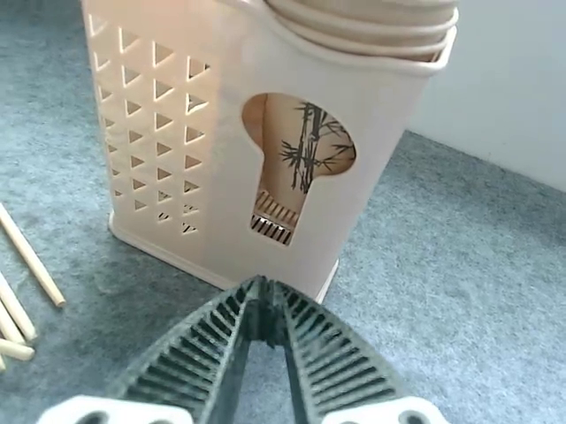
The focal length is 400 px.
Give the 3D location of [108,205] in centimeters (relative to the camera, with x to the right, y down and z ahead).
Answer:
(-12.1, -0.5, 26.1)

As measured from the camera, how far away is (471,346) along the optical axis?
0.249 meters

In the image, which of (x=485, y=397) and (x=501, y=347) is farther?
(x=501, y=347)

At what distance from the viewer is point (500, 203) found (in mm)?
377

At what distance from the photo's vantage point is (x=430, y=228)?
325mm

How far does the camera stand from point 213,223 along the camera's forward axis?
0.681ft

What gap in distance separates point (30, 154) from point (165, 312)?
16.0 cm

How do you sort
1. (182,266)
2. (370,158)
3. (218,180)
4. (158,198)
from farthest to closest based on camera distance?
(182,266) > (158,198) > (218,180) > (370,158)

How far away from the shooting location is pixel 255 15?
13.1 centimetres

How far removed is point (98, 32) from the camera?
0.162 metres

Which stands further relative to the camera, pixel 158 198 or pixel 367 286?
pixel 367 286

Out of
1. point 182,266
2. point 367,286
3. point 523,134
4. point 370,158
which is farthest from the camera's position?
point 523,134

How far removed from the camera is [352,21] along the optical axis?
0.123m

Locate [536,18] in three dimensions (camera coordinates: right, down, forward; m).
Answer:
(0.211, -0.169, 0.345)

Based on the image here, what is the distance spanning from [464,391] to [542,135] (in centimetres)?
29.4

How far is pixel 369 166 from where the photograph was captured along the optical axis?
154 millimetres

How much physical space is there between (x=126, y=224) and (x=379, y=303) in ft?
0.538

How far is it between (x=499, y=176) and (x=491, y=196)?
1.83 inches

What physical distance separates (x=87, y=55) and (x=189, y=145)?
0.943ft

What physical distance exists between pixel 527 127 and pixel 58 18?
50.3 centimetres

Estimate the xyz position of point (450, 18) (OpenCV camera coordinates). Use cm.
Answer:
(5.1, -6.3, 13.0)

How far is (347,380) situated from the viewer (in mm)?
85

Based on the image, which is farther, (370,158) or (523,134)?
(523,134)
